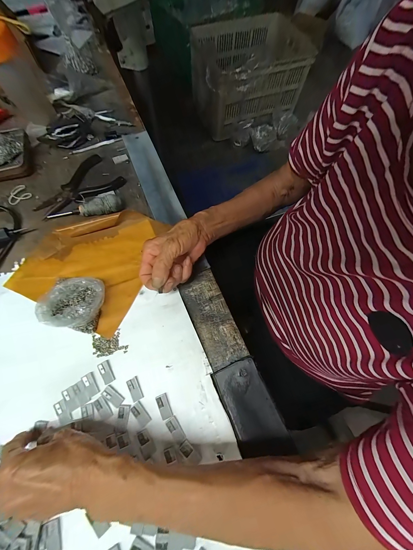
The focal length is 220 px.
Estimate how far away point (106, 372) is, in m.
0.28
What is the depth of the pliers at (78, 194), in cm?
38.6
